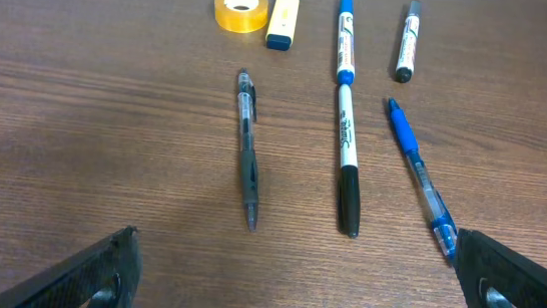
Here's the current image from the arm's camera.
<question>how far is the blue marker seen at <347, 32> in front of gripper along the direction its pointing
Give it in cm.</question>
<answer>26.4 cm</answer>
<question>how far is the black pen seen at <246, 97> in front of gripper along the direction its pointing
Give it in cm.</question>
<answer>18.1 cm</answer>
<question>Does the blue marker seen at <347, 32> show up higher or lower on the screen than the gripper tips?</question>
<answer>Higher</answer>
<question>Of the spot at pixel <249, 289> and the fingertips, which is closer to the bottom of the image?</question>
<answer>The spot at pixel <249, 289></answer>
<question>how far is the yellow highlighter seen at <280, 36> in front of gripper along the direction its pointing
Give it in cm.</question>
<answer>24.8 cm</answer>
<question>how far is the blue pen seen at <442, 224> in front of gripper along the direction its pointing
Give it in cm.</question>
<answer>10.0 cm</answer>
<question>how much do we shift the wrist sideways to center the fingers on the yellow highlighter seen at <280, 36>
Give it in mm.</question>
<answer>Left 22 mm</answer>
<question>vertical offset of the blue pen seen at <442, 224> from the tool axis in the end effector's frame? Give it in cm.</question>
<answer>Down 7.9 cm</answer>
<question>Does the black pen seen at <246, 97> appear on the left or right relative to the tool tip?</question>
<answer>Left</answer>
